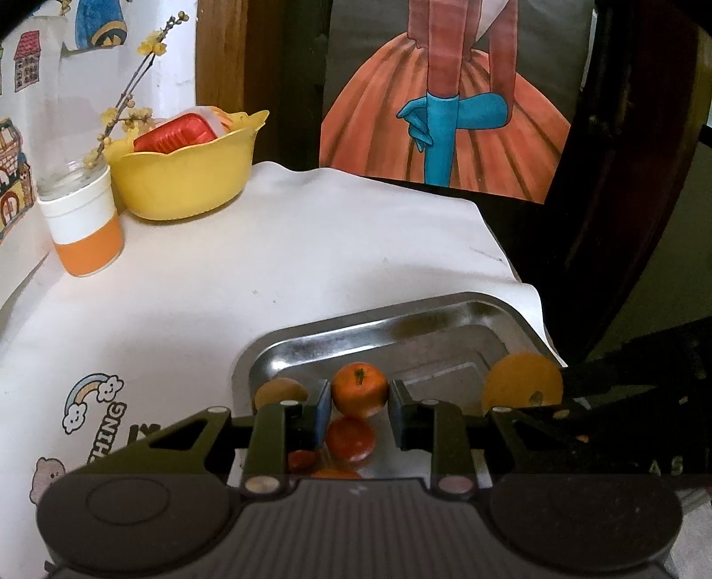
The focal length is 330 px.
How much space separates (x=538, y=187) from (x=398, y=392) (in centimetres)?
81.2

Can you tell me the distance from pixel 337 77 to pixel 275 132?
0.572 feet

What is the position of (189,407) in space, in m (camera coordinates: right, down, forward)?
(-0.101, 0.059, 0.172)

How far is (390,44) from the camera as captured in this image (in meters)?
0.495

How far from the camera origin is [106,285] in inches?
9.42

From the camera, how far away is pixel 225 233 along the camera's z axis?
1.040 feet

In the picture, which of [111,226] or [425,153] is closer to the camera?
[111,226]

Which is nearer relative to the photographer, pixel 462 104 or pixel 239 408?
pixel 239 408

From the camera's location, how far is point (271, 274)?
27.4 centimetres

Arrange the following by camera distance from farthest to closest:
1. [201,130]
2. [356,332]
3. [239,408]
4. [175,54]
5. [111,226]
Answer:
[175,54], [201,130], [111,226], [356,332], [239,408]

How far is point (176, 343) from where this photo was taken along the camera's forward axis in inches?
8.13

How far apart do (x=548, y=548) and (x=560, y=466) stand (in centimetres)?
2.7

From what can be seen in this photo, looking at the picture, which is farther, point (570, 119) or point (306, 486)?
point (570, 119)

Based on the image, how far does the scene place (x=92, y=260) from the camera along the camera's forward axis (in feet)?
0.784

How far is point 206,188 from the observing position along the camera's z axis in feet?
0.991

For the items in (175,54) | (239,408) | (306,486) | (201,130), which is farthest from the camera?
(175,54)

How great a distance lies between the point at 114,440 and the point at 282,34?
0.694m

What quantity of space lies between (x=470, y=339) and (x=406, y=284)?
0.080m

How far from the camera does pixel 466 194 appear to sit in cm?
73.4

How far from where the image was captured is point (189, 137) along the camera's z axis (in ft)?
0.884

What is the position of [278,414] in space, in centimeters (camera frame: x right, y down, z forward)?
(-2.5, 3.2, 9.6)

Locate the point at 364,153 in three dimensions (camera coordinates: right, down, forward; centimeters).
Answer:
(1.1, -33.9, 66.3)

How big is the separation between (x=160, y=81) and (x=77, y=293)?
1.167 ft
